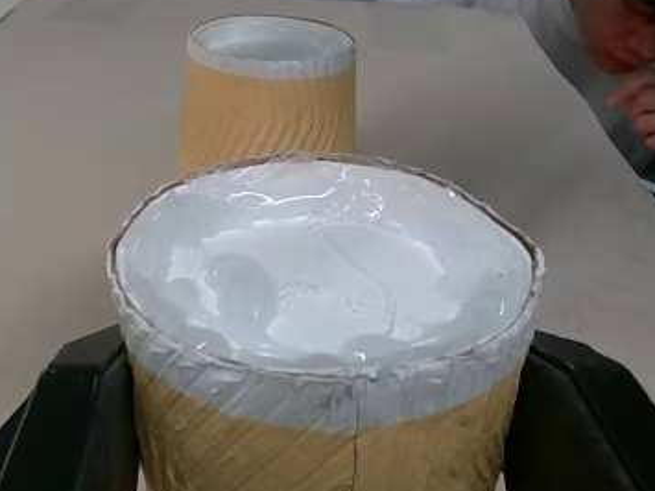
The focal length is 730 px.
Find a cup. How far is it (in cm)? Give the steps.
Location: (329, 311)
Edges: (141, 446), (502, 446)
Size in pixels = 502 - 141 = 361 px
True size ~ 4.2 cm
Distance = focal length * true size / size in pixels = 730 * 4.2 / 361 = 8.5 cm
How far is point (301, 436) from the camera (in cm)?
7.1
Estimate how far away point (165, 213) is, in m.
0.097
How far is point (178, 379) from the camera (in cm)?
7.5
